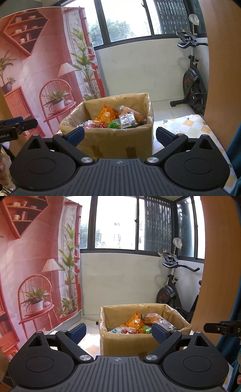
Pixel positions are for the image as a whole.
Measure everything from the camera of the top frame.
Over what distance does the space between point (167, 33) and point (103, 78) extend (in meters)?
1.34

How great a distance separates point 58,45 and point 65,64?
246 millimetres

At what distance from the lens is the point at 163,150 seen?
0.213 feet

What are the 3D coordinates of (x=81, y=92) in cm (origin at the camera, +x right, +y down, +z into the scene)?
(-46.8, -9.5, 134.9)

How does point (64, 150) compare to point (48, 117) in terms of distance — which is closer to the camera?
point (64, 150)

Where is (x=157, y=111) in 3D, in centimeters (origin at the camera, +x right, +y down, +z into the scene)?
(56.5, 16.7, 158.7)

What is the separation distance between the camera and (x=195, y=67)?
3.510 feet

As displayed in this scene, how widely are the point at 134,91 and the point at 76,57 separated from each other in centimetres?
104.5

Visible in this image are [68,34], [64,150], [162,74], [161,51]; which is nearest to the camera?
[64,150]

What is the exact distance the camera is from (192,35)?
1.04m

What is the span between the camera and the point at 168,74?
162.1cm

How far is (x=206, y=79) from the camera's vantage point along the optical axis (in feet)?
3.90

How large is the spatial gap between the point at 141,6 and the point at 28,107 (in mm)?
2103

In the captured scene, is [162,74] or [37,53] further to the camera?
[162,74]

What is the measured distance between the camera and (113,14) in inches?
58.59

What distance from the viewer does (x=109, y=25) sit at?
1.58 metres

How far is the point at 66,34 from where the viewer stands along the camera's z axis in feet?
3.49
